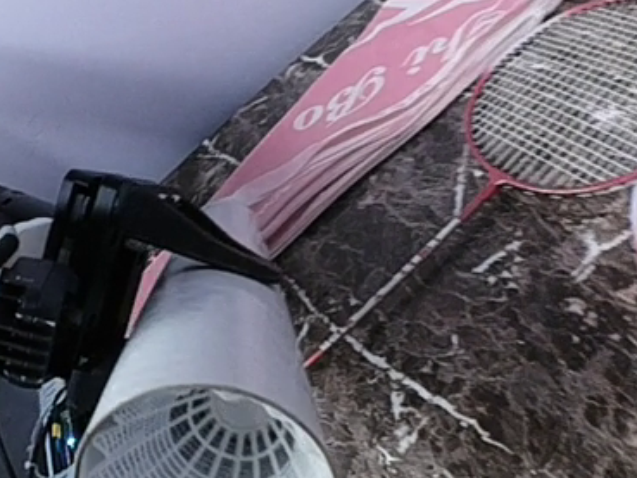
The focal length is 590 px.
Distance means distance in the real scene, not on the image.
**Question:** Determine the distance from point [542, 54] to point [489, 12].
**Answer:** 8.4 cm

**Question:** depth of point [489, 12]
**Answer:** 53.7 cm

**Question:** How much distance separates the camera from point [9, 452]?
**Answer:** 57.0 cm

